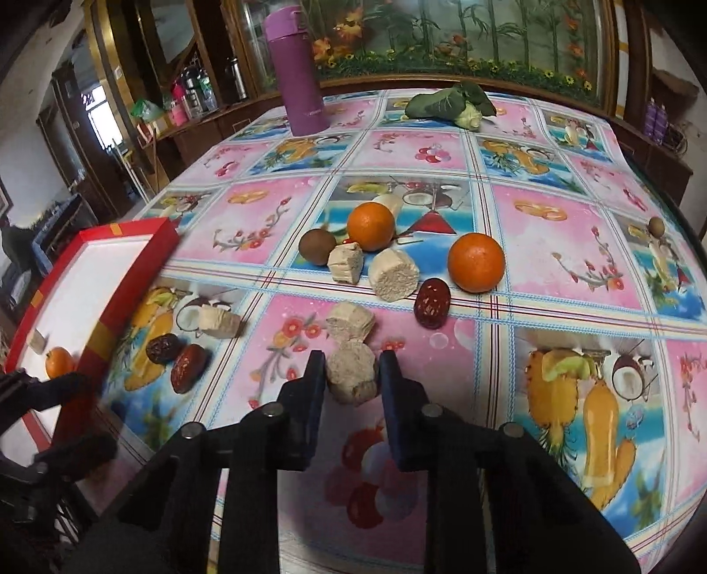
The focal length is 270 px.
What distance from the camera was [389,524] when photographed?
0.080 meters

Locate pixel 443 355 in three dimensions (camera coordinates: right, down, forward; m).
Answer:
(0.047, 0.032, 0.128)

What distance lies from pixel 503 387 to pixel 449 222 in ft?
0.412

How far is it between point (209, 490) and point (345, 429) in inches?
2.77

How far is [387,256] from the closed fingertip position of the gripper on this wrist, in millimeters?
60

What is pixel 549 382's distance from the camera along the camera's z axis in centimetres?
10.5

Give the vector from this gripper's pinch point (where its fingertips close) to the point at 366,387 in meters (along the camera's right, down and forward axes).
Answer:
(0.006, 0.006, -0.016)

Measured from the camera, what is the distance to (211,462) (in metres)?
0.062

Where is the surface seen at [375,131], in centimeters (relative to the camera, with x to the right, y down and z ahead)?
(3.6, -22.9, 34.1)

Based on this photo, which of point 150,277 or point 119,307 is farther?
point 150,277

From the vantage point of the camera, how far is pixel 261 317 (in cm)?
16.1

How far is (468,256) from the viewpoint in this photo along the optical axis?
0.132 metres

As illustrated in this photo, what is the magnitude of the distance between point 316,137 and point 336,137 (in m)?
0.038

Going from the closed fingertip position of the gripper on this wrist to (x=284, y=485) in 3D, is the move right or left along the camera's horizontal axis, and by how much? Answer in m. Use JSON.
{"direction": "left", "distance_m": 0.031}

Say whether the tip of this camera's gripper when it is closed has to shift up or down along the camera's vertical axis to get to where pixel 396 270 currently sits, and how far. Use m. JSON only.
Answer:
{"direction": "up", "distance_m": 0.047}

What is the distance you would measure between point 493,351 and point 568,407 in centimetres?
5.4

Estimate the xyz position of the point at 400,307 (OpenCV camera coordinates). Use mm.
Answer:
(28, 9, 151)

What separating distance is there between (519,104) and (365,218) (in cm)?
44.5

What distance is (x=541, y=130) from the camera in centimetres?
30.9

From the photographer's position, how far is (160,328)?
0.170 m

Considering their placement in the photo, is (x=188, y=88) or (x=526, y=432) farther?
(x=188, y=88)

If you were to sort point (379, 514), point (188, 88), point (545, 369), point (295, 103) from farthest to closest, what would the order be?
1. point (188, 88)
2. point (295, 103)
3. point (545, 369)
4. point (379, 514)

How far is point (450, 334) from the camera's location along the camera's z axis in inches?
5.28

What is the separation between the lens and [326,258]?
0.168 m

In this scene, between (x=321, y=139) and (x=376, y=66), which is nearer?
(x=321, y=139)

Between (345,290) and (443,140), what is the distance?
0.263 metres

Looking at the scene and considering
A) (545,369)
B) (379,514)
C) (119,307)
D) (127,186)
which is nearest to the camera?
(379,514)
